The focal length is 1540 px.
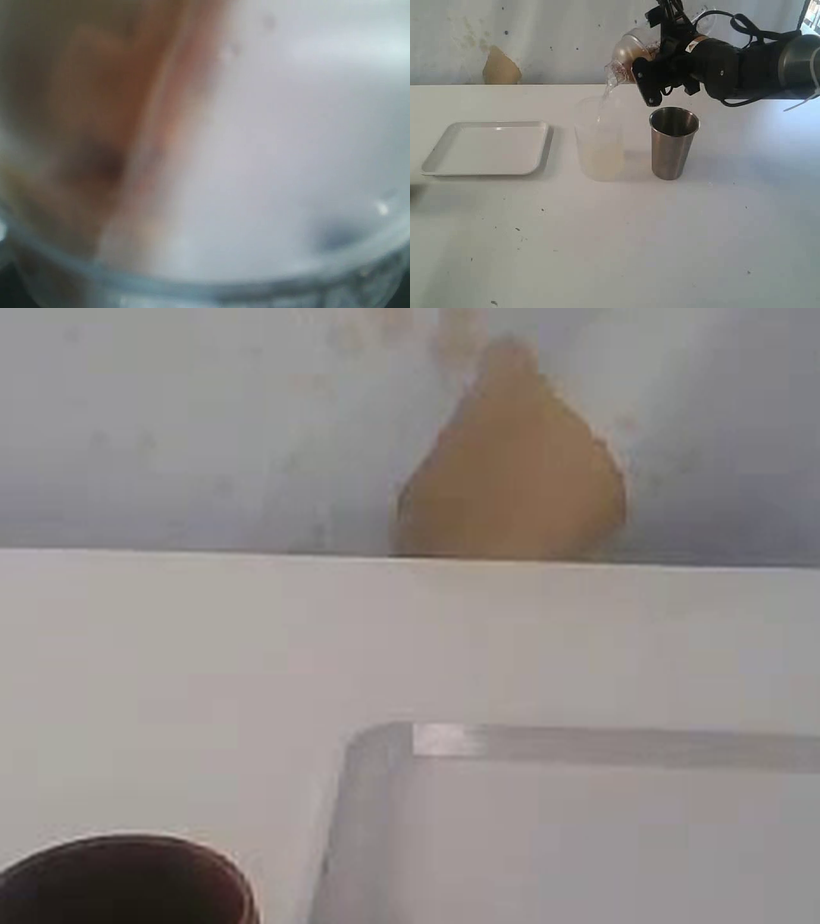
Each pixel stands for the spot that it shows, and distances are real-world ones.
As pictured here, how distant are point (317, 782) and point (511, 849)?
0.260 ft

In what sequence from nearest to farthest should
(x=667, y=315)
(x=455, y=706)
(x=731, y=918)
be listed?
1. (x=731, y=918)
2. (x=455, y=706)
3. (x=667, y=315)

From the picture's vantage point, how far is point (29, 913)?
0.370 m

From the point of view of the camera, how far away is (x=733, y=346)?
729 mm

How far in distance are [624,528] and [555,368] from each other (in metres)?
0.088

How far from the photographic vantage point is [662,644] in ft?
2.178

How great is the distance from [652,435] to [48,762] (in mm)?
342

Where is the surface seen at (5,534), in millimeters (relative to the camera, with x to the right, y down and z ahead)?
(-209, -42, 785)

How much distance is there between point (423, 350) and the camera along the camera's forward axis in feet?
2.413

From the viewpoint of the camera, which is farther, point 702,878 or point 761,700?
point 761,700

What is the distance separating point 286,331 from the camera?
0.734 m

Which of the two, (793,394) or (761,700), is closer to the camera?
(761,700)

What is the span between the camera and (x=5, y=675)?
0.621 m

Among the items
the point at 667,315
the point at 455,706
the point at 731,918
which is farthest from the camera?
the point at 667,315

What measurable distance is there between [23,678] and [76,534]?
178mm

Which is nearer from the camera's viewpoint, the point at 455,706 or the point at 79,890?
the point at 79,890

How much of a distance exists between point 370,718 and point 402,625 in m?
0.088

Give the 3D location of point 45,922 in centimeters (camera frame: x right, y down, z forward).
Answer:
(-8.9, 7.5, 37.4)

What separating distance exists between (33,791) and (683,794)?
22.9cm

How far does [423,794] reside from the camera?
0.541 metres

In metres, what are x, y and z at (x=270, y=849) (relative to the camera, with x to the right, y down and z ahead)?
(-0.046, 0.078, 0.510)

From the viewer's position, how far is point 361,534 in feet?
2.542

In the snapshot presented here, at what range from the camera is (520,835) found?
0.517 m
